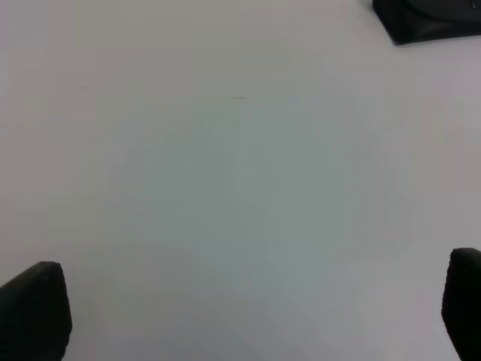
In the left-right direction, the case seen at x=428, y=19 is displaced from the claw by 188 mm right.
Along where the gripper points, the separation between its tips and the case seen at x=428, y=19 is 391 mm.
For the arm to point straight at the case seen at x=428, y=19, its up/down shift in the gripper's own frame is 36 mm up.
